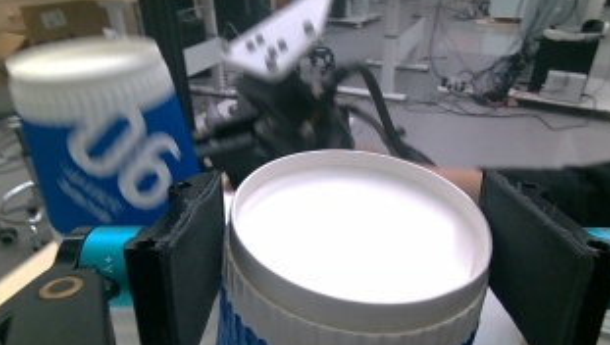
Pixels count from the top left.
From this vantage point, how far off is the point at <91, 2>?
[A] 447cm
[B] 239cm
[B] 239cm
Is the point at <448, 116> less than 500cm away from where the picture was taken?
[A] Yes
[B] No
[A] Yes
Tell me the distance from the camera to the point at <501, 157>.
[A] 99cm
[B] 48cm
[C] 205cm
[C] 205cm
